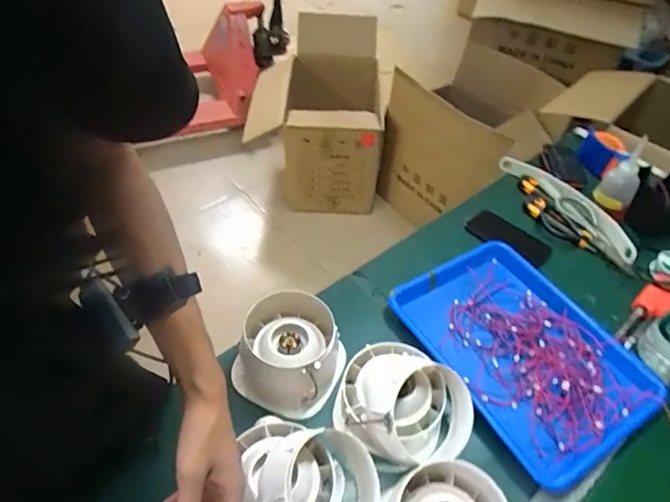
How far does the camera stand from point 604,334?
687mm

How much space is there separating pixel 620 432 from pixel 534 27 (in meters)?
1.439

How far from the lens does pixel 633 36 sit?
1.465 m

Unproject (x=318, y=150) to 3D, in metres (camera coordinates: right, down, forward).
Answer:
(-0.060, -0.364, 1.732)

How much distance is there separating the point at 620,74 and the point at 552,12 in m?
0.416

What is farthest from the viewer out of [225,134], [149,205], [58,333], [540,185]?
[225,134]

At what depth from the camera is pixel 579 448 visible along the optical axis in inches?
23.41

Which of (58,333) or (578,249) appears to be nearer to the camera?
(58,333)

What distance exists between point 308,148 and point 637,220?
1119 millimetres

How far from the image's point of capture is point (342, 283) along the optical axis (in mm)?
775

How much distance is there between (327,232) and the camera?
1.849m

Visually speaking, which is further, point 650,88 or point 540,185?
point 650,88

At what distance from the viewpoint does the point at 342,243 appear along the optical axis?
182.5cm

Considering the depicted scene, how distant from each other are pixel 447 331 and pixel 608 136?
62.0 cm

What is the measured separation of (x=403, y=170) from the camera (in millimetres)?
1785

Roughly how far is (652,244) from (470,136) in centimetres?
70.5

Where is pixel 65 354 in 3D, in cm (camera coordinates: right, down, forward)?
(-29.3, 11.2, 52.4)

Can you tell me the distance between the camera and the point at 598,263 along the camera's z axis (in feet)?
2.651

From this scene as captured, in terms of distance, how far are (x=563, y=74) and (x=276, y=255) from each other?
4.150 feet

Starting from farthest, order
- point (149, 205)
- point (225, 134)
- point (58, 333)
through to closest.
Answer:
point (225, 134) → point (58, 333) → point (149, 205)

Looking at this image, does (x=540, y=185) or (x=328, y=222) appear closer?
(x=540, y=185)

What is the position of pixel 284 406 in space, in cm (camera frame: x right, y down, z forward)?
(-6.4, 19.8, 60.7)

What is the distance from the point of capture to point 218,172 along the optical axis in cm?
204.3
